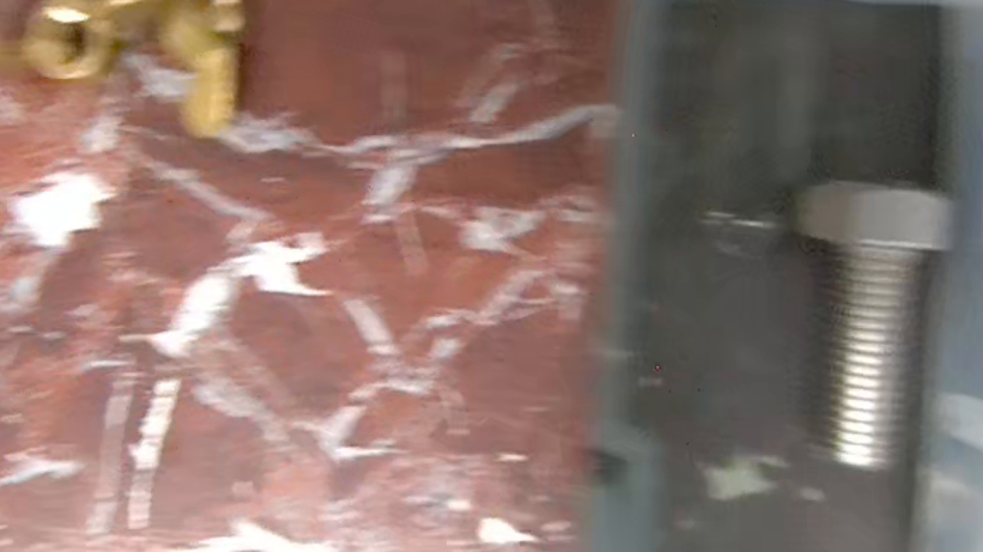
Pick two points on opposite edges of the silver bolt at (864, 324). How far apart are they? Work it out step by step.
Real size ≈ 5.0 cm
Endpoints: (851, 467), (877, 187)
Size in pixels = √((877 - 851)² + (467 - 187)²) = 281 px
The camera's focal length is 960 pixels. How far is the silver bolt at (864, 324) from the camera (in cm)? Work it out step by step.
Distance from the camera = focal length · real size / size in pixels = 960 · 5.0 / 281 = 17.1 cm
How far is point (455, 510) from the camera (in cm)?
20.6
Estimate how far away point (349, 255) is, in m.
0.208
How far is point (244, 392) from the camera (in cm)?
21.2
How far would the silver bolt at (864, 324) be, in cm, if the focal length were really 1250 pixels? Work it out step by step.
Distance from the camera = focal length · real size / size in pixels = 1250 · 5.0 / 281 = 22.2 cm
